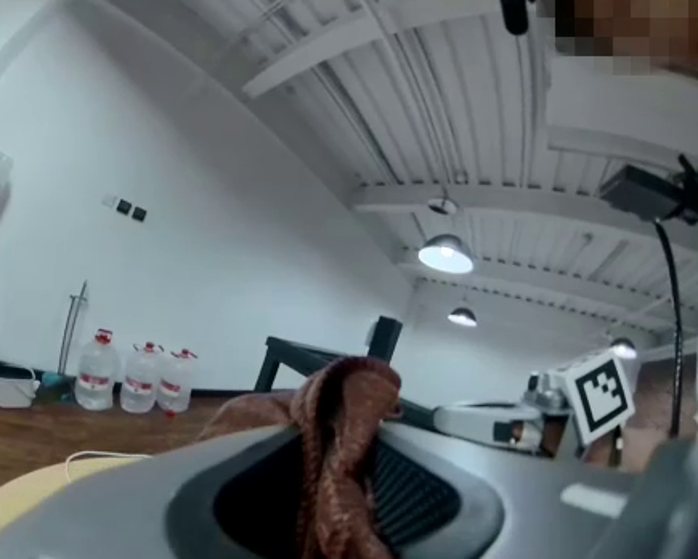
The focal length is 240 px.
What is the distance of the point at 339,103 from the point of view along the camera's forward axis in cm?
165.8

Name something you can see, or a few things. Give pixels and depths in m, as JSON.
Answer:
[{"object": "cloth", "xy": [344, 468], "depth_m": 0.078}]

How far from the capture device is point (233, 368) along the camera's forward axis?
1.915 m

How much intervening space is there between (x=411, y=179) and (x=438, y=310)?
2.714 meters

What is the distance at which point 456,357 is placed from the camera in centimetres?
384.2

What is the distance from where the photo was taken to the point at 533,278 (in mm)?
2819

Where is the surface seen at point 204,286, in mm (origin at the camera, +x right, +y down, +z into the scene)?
(-1067, 35, 1609)

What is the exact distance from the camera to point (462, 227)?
273.6 centimetres

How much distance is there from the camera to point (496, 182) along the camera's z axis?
1.877m

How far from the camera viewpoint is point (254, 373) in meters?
2.108

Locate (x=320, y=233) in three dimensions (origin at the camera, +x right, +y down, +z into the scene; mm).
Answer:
(-287, -466, 2428)

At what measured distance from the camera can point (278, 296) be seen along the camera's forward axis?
7.148ft

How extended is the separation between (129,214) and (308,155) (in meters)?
1.541

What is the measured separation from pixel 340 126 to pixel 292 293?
1.573 metres

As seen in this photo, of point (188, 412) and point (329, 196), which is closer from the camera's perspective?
point (188, 412)

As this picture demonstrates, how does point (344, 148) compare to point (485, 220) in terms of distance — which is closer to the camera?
point (344, 148)

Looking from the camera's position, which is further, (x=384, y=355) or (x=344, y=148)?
(x=344, y=148)

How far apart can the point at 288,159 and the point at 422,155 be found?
3.728ft
